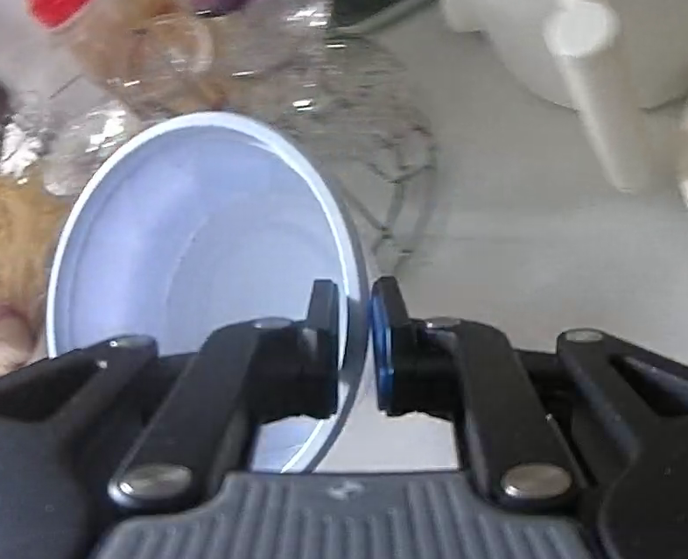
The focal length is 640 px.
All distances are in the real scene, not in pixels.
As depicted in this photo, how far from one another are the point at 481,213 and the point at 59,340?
238 mm

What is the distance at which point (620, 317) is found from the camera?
29.2cm

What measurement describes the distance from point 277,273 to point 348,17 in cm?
30.8

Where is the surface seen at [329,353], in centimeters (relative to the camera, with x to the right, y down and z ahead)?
(-0.2, 1.3, 10.9)

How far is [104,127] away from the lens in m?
0.327

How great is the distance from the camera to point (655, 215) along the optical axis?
11.76 inches

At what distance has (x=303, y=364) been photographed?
0.338 ft

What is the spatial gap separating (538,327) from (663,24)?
0.156 metres

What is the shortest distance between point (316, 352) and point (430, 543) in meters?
0.056

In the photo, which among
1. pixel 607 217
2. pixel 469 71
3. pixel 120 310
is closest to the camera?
pixel 120 310

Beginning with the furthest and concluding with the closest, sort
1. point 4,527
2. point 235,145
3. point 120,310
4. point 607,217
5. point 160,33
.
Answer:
1. point 160,33
2. point 607,217
3. point 120,310
4. point 235,145
5. point 4,527

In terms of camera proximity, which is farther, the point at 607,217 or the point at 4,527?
the point at 607,217

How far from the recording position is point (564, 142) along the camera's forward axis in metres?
0.341

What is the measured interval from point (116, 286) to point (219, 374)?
13.0 centimetres

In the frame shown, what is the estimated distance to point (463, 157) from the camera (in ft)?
1.220

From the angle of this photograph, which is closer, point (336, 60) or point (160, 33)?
point (336, 60)

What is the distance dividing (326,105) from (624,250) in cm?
16.8

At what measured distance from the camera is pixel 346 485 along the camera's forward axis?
6.2 centimetres

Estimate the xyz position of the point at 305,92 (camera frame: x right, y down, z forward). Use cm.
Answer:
(-1.9, -9.3, 31.5)

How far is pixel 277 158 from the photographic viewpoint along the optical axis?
177 mm

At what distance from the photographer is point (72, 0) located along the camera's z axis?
0.404m

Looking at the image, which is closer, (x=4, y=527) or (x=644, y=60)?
(x=4, y=527)

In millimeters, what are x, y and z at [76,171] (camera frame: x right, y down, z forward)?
(-147, -55, 333)
